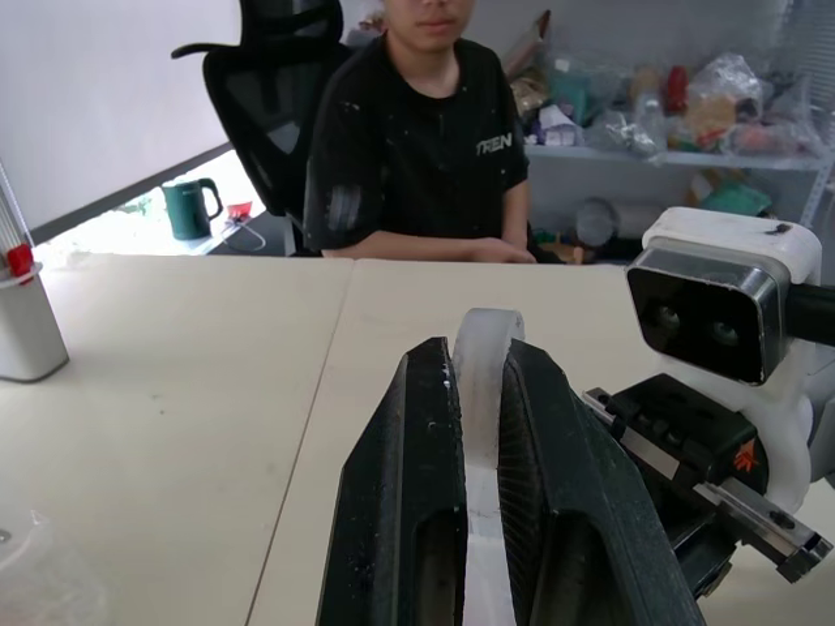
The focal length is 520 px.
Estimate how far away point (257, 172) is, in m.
1.038
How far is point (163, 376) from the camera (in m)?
0.449
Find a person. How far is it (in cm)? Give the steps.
Pixel: (424, 145)
Endpoints: (313, 131), (519, 131)
Apparent span = 519 - 313 = 206 px
True span: about 37.0 cm
Depth = focal length * true span / apparent span = 520 * 37.0 / 206 = 93.4 cm
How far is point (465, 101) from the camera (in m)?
0.876
